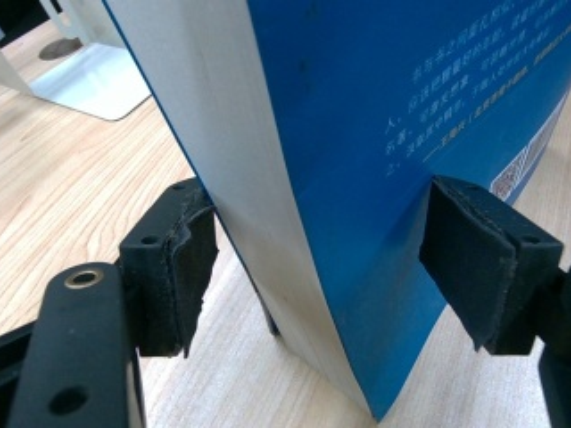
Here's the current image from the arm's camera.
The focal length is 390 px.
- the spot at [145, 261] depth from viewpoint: 3.0 inches
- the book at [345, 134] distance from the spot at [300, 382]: 4.3 inches
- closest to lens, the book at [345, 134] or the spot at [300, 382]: the book at [345, 134]
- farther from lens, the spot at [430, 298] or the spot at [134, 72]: the spot at [134, 72]
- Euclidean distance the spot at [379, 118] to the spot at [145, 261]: 2.2 inches
